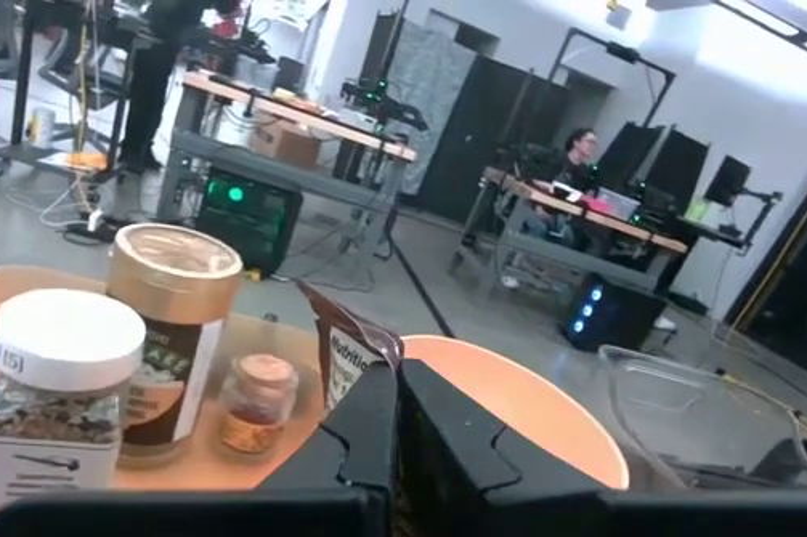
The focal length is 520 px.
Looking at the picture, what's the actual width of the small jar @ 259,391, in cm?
approximately 3.7 cm
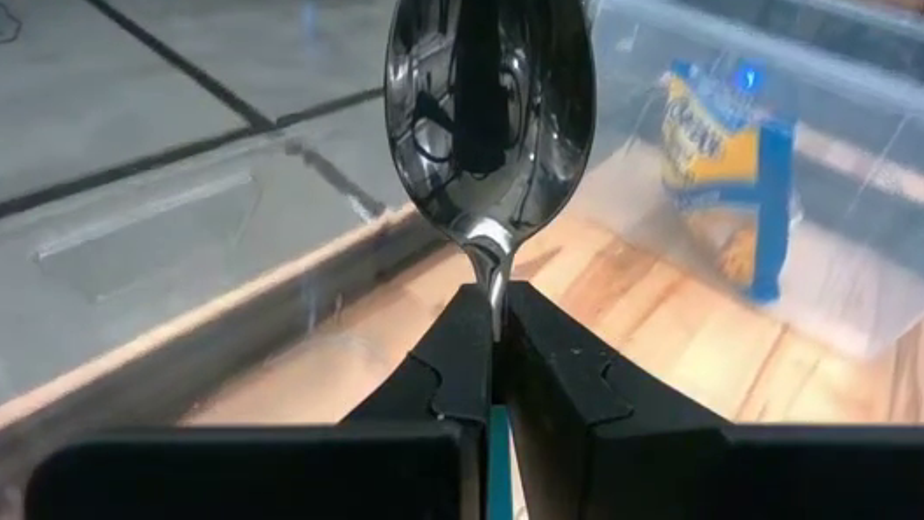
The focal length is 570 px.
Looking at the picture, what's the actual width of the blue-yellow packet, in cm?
approximately 6.6 cm
